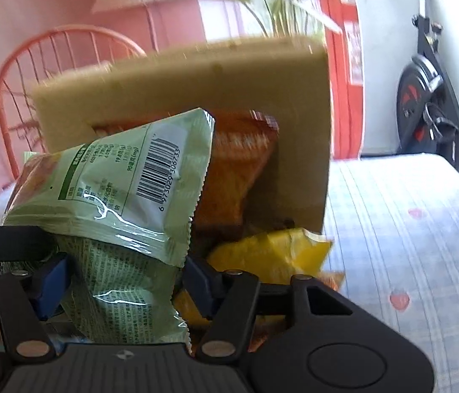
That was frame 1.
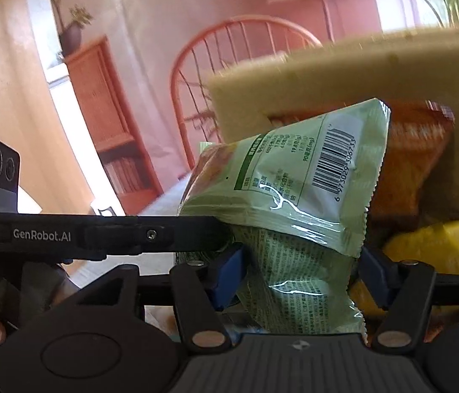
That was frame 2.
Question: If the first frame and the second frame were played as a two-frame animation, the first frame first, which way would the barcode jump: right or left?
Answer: right

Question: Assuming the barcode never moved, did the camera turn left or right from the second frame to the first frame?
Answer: right

